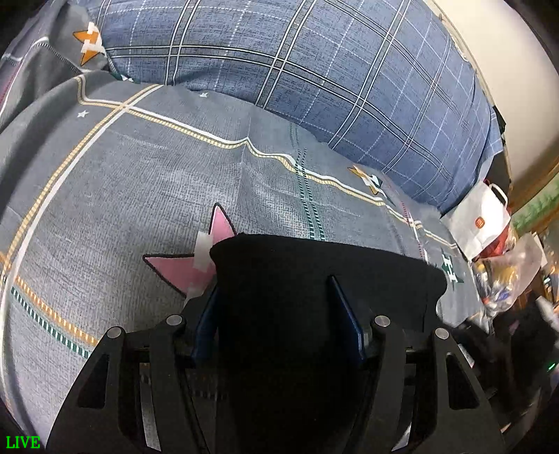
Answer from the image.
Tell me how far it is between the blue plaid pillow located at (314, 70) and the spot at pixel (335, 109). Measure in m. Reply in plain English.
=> The straight-line distance between the blue plaid pillow located at (314, 70) and the spot at pixel (335, 109) is 0.078 meters.
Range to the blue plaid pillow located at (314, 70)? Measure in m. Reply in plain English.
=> The camera is separated from the blue plaid pillow located at (314, 70) by 0.258 meters.
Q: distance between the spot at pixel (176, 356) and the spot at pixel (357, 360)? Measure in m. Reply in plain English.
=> Measured point to point, the spot at pixel (176, 356) and the spot at pixel (357, 360) are 0.068 meters apart.
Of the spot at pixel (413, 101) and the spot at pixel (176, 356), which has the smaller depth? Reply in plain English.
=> Of the spot at pixel (413, 101) and the spot at pixel (176, 356), nearest the camera position is the spot at pixel (176, 356).
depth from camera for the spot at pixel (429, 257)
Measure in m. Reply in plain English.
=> The spot at pixel (429, 257) lies at roughly 0.290 meters from the camera.
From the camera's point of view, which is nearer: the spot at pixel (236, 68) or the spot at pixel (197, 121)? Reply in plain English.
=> Out of the spot at pixel (236, 68) and the spot at pixel (197, 121), closest to the camera is the spot at pixel (197, 121).
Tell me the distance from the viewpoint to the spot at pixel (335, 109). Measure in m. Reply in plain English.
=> By my estimate, the spot at pixel (335, 109) is 0.311 meters from the camera.
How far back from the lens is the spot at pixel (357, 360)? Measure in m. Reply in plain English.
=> The camera sees the spot at pixel (357, 360) at a depth of 0.069 meters.
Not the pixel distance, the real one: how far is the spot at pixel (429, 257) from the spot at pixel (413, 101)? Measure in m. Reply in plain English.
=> As the crow flies, the spot at pixel (429, 257) to the spot at pixel (413, 101) is 0.302 meters.
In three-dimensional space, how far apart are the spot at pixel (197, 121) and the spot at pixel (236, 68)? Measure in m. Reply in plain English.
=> The actual distance between the spot at pixel (197, 121) and the spot at pixel (236, 68) is close to 0.128 meters.
